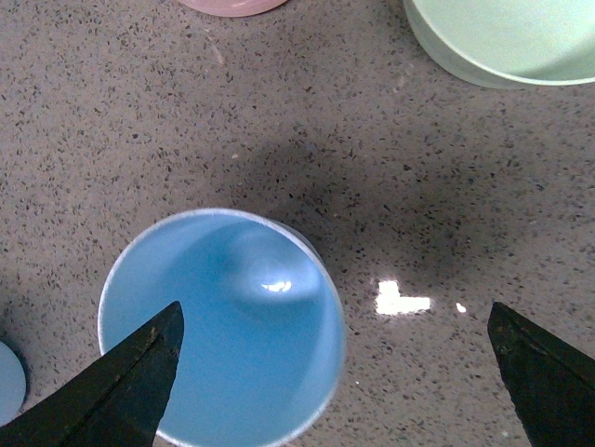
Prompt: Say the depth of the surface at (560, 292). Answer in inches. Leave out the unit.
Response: 7.0

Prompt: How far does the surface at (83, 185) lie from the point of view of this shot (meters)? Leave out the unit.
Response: 0.197

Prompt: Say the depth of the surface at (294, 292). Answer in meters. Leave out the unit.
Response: 0.189

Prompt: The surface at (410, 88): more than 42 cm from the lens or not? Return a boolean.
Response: False

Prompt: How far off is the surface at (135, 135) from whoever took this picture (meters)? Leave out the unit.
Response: 0.192

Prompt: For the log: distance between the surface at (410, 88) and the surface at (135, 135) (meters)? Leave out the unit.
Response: 0.141

